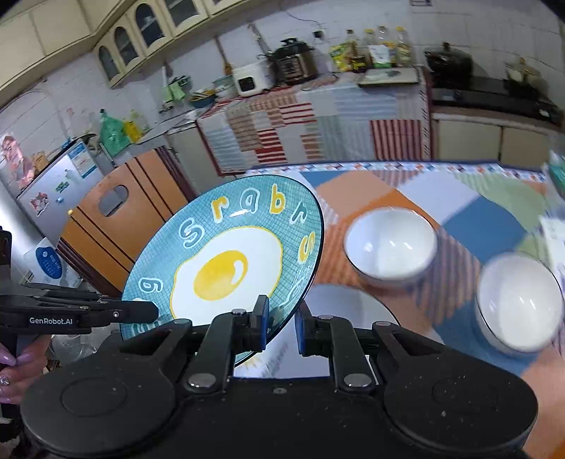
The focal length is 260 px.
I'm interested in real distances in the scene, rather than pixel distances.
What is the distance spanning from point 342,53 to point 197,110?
1.045 meters

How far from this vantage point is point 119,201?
60.7 centimetres

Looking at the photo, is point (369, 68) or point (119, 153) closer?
point (369, 68)

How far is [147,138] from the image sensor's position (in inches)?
73.72

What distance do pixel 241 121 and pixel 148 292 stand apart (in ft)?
4.564

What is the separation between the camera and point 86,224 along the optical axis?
0.515 meters

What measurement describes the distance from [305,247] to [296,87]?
1364 millimetres

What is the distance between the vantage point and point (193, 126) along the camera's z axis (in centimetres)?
153.6

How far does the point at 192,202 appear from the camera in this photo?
24.9 cm

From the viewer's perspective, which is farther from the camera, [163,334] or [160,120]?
[160,120]

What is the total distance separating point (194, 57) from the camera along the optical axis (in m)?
1.535

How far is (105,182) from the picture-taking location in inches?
21.75

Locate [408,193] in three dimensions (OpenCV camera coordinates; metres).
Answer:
(0.231, -0.094, 0.425)

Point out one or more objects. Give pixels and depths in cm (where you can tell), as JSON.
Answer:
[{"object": "dark stove", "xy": [494, 99]}, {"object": "striped patchwork cloth", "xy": [311, 127], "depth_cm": 124.3}, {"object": "pale round plate", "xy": [357, 311], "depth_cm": 27.5}]

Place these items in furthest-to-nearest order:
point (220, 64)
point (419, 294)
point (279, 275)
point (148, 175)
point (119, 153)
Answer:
point (119, 153)
point (220, 64)
point (148, 175)
point (419, 294)
point (279, 275)

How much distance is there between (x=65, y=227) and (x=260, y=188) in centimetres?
54.5

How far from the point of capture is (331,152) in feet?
4.273

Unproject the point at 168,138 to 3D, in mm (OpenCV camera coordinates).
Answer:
(-823, -792, 1712)
